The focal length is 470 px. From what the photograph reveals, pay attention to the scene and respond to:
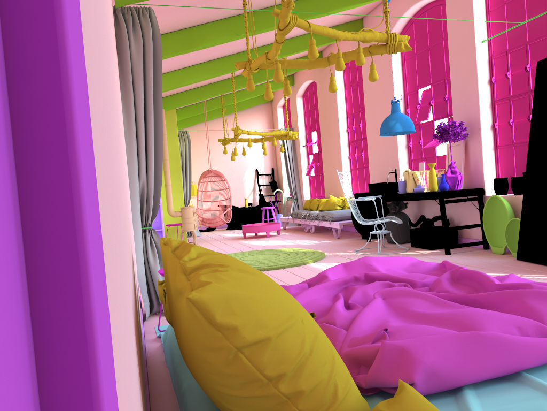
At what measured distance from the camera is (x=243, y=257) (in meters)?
7.11

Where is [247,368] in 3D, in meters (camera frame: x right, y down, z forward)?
(-0.07, 0.41, 1.24)

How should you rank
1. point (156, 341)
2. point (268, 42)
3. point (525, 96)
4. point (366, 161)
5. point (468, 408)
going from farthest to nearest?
point (366, 161) > point (268, 42) > point (525, 96) > point (156, 341) > point (468, 408)

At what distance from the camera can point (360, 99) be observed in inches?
386

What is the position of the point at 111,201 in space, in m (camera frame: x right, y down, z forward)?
(-0.19, -0.01, 0.56)

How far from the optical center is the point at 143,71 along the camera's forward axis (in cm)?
432

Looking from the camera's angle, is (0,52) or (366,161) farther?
(366,161)

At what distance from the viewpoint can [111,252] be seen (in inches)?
18.0

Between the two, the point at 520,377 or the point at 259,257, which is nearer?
the point at 520,377

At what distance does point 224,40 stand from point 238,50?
197 cm

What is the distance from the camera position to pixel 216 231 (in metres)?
13.3

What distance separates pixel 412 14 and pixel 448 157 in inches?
102

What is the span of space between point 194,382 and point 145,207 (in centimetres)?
250

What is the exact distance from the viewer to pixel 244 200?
14798 mm

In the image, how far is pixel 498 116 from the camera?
6.23 m

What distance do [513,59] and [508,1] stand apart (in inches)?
28.3

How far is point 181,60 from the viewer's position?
7551 mm

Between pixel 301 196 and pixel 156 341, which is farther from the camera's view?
pixel 301 196

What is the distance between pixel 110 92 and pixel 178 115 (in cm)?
1150

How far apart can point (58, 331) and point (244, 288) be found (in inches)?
45.5

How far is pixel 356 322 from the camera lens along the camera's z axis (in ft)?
6.70

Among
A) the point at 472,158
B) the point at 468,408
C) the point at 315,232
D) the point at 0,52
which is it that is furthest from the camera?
the point at 315,232

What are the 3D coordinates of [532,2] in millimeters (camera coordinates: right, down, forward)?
(3041, -2435, 5555)
